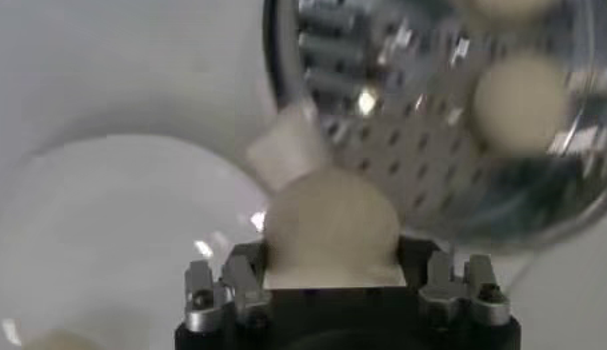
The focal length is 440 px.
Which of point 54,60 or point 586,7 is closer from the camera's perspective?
point 586,7

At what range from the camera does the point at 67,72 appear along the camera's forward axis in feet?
1.327

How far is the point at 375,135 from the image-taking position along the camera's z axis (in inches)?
12.73

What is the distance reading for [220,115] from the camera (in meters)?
0.439

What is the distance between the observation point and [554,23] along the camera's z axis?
0.345 m

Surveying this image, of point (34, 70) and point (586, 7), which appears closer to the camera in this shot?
point (586, 7)

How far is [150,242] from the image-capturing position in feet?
1.413

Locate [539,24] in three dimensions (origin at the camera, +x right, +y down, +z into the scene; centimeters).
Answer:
(19.2, -12.2, 34.2)

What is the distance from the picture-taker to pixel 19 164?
0.402 m

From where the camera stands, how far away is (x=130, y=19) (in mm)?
412

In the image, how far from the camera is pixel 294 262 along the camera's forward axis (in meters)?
0.220

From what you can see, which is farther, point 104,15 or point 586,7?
point 104,15

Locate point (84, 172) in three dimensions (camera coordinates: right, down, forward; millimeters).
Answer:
(-195, -2, 400)

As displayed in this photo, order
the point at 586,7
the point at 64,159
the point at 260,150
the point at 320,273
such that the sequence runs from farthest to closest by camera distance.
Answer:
the point at 64,159 > the point at 586,7 > the point at 260,150 > the point at 320,273

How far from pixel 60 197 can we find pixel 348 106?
273 mm

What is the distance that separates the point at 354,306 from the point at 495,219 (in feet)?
0.624

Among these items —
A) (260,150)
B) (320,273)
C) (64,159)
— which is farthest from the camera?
(64,159)

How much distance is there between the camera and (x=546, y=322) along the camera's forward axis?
1.815ft

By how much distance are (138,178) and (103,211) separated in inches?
1.76

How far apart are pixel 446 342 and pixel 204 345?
0.253 feet

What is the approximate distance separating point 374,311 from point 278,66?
7.49 inches

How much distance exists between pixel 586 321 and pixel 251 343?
59.3 cm

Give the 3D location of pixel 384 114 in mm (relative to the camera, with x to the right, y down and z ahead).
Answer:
(61, -45, 324)
